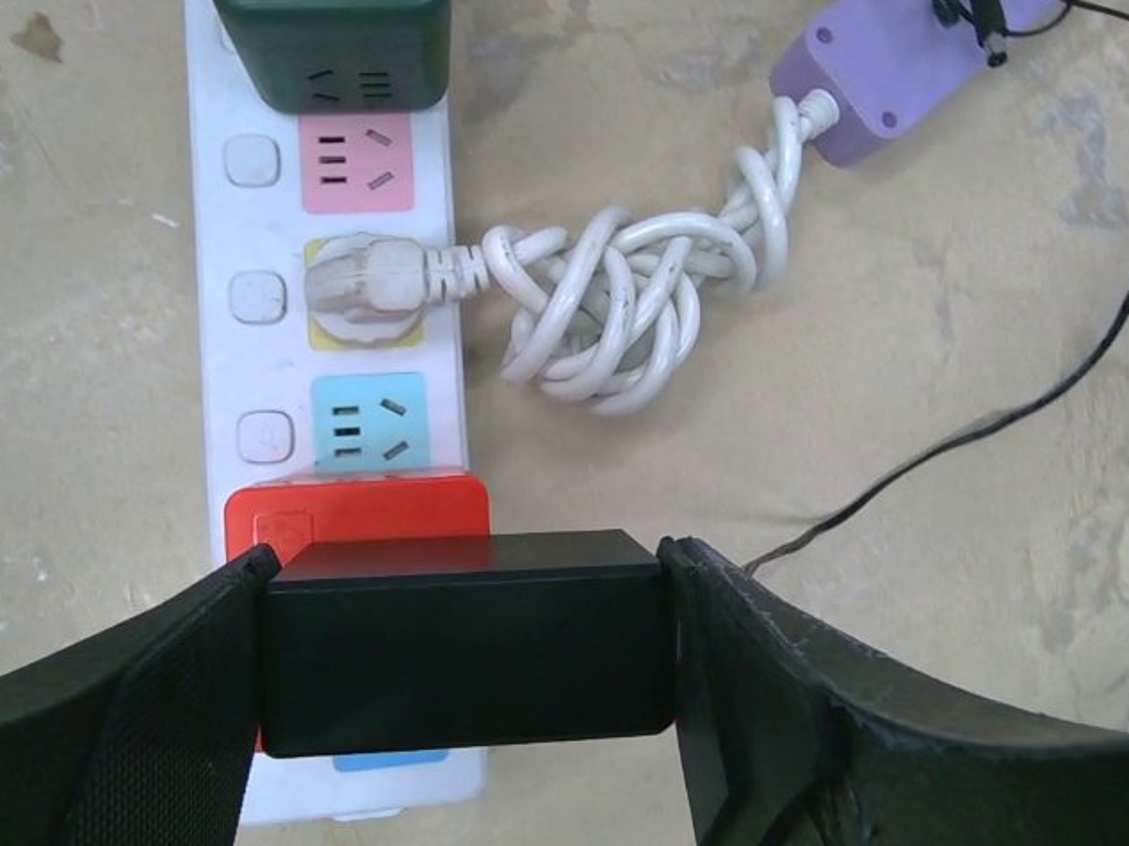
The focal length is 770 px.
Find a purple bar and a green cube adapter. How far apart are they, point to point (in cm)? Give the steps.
Purple bar: at (873, 54), depth ≈ 25.8 cm
Green cube adapter: at (344, 52), depth ≈ 19.2 cm
Difference in the image plane ≈ 16.7 cm
Depth difference = 25.8 − 19.2 = 6.6 cm
Distance = √(difference in the image plane² + depth difference²) = √(16.7² + 6.6²) = 18.0 cm
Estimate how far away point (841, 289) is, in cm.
28.6
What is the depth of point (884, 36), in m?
0.26
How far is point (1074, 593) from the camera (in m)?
0.29
